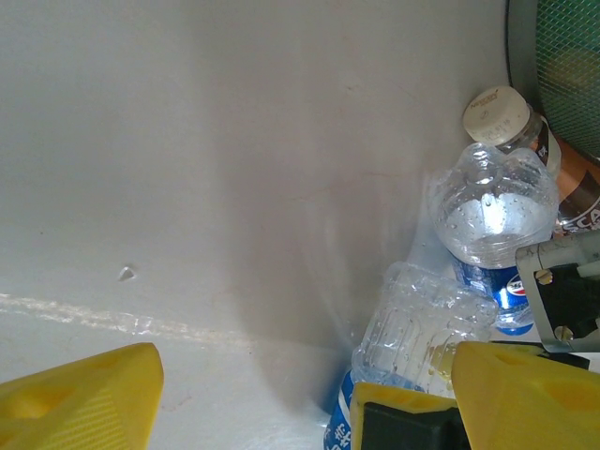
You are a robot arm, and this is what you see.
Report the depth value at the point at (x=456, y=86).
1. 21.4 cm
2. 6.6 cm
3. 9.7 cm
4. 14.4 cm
1

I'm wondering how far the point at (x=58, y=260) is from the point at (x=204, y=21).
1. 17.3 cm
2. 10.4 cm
2

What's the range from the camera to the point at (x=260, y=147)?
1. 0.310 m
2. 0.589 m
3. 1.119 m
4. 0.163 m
4

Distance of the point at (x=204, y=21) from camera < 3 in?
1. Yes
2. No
2

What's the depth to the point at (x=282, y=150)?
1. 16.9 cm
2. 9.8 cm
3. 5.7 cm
1

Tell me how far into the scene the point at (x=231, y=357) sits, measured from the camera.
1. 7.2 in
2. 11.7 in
1

